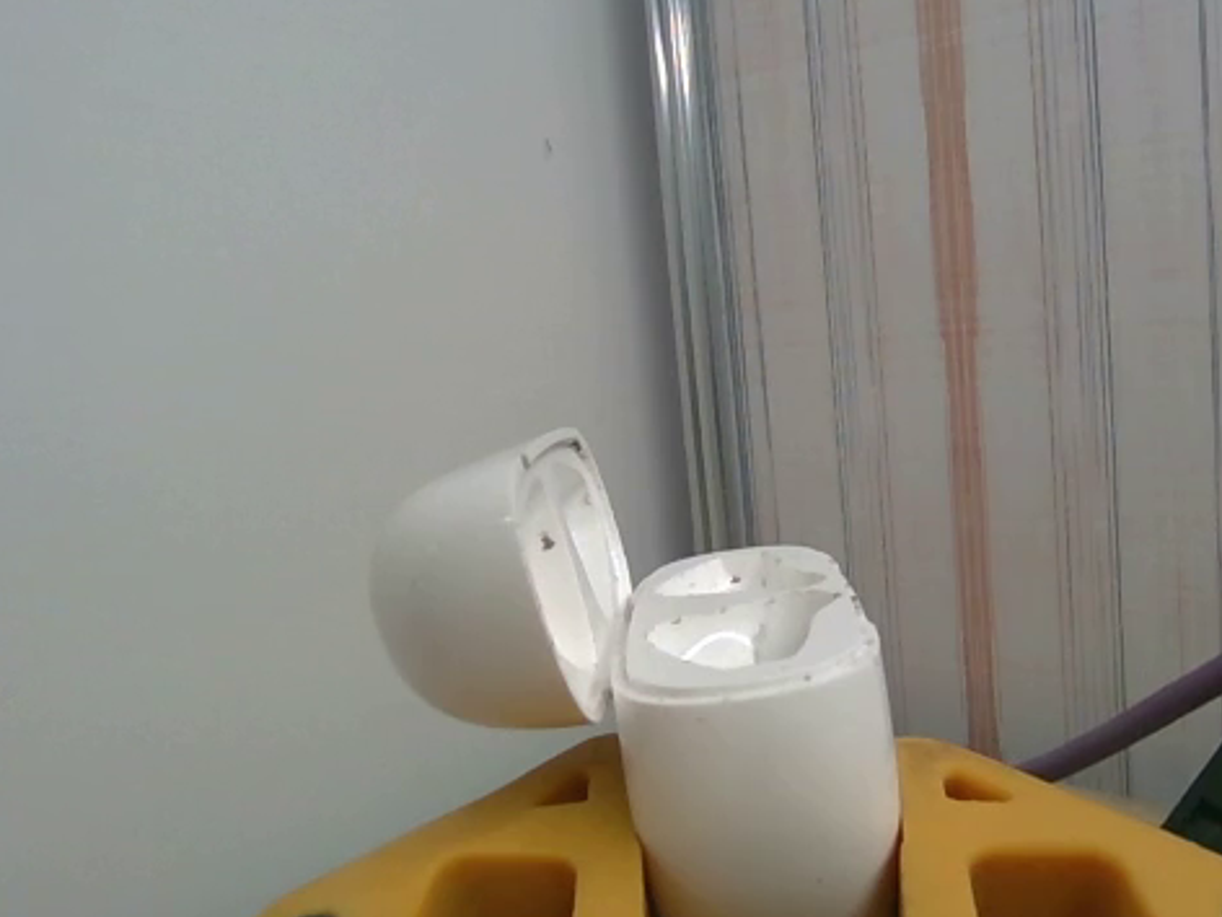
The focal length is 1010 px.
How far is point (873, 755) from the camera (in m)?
0.070
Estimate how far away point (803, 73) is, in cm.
86.9
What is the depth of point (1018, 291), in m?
0.791
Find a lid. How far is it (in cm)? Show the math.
Pixel: (500, 571)
Endpoints: (462, 471), (548, 726)
Span in pixels = √((548 - 462)² + (726 - 471)²) = 269 px
Real span ≈ 2.1 cm
Distance from the camera = focal length · real span / span in pixels = 1010 · 2.1 / 269 = 7.9 cm
